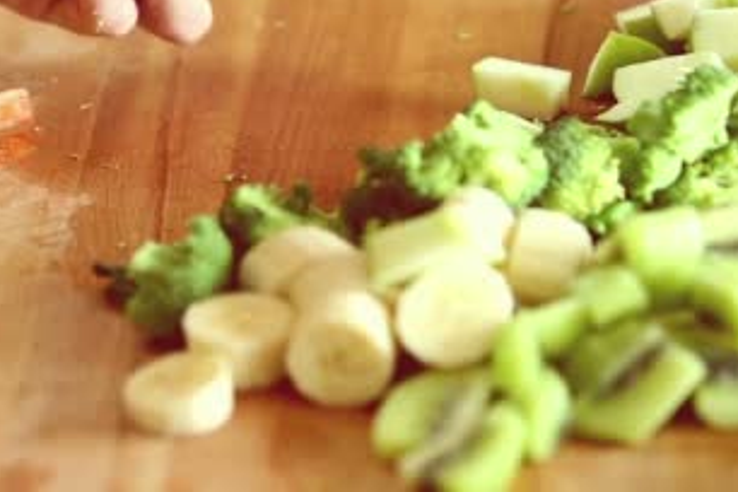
[request] How far off is the broccoli floret located at (449, 167) from whoever took this picture? I need it in millimeters. A rough figure will do. Digits only.
[reply] 934
[request] What's the depth to the sliced banana located at (454, 312)? I need it in millimeters. A rough figure will do. Digits only.
[reply] 889
[request] Guess how far the kiwi slice located at (637, 394) is from the lens. I need it in millimeters. A rough figure will do. Digits only.
[reply] 865
[request] Is it more than 450 millimeters from the camera to point (75, 191)? Yes or no?
[reply] Yes.
[request] What's the distance from my viewpoint to point (109, 92)? I need it in millimeters. A rough figure will do. Digits only.
[reply] 1097
[request] Need depth of point (295, 375) from the camera. I need it in millimeters. A rough figure will do. Digits only.
[reply] 897
[request] What's the depth of point (418, 184) in this frame? I need it in millimeters. A rough figure will do. Digits only.
[reply] 930
